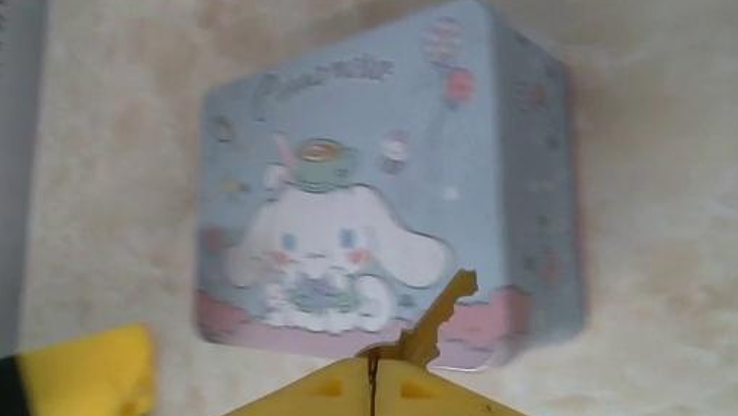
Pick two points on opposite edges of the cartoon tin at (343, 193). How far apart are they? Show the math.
Actual span ≈ 17.9 cm
Edges: (200, 205), (573, 176)
Span in pixels = sqrt((573 - 200)^2 + (205 - 176)^2) = 374 px
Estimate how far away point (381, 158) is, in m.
0.22
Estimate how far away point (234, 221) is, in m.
0.27
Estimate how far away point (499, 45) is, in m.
0.20
